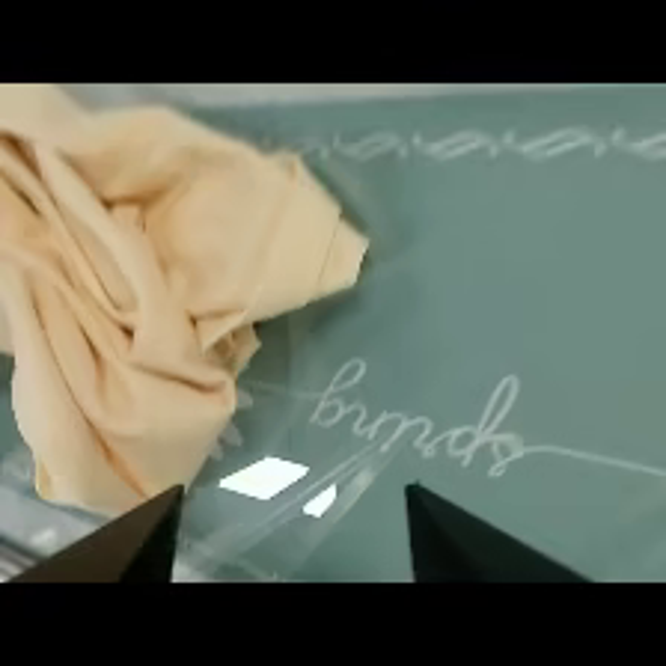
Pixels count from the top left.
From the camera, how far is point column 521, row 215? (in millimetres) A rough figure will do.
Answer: approximately 253 millimetres
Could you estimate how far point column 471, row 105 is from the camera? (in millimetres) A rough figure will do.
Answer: approximately 252 millimetres
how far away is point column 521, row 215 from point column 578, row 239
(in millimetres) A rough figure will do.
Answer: approximately 22 millimetres
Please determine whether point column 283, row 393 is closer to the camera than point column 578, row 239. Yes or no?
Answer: no
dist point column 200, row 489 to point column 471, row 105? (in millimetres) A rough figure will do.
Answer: approximately 248 millimetres
